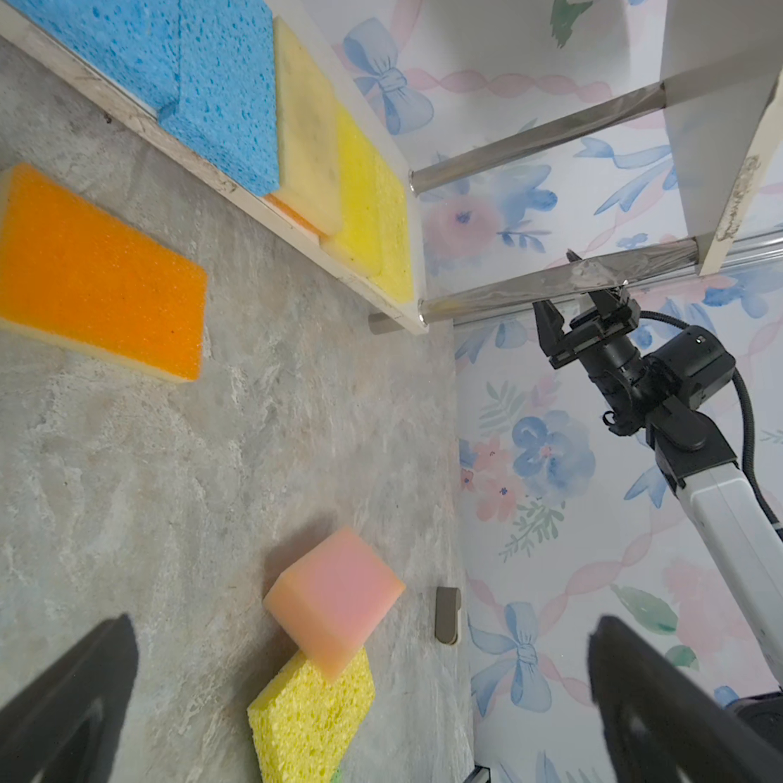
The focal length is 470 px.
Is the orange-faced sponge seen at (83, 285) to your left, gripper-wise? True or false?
true

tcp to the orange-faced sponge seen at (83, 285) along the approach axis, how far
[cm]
around 16.8 centimeters

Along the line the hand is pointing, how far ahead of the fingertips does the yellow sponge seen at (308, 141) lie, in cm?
around 28.8 centimeters

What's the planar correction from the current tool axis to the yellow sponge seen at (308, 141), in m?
left 0.031 meters, up 0.075 meters

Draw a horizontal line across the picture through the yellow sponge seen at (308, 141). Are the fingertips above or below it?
below

